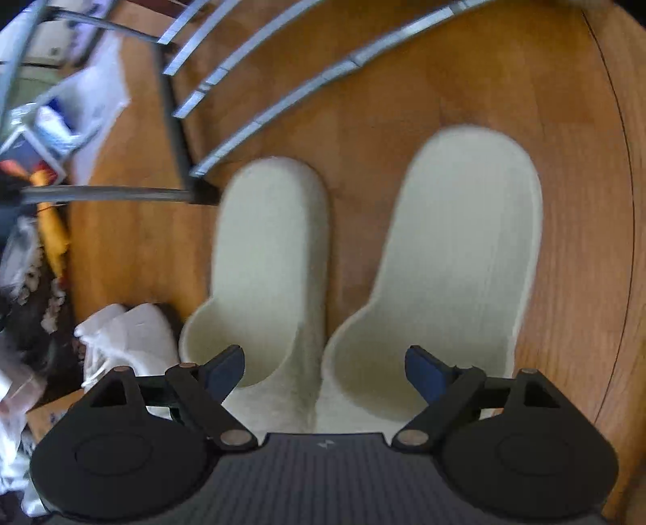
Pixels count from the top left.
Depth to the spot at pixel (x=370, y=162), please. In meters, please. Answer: 0.187 m.
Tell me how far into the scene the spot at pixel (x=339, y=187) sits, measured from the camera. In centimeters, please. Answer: 20.0 cm.
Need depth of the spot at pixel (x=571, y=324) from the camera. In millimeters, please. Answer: 142 mm.
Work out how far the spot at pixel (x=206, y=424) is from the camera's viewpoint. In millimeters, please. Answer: 60 mm.
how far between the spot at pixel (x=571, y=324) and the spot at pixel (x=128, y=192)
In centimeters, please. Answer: 30.4 cm.
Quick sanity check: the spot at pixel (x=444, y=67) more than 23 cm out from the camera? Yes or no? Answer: No.
